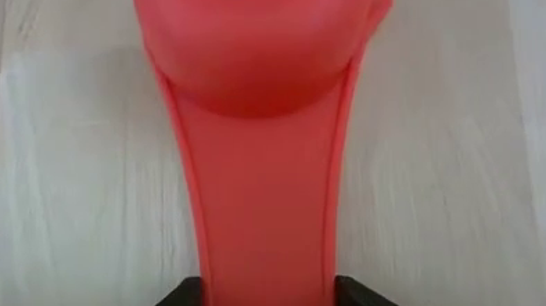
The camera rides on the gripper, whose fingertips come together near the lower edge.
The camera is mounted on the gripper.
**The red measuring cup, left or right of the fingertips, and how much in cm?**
0.4 to the left

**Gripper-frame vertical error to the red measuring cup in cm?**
6.0 up

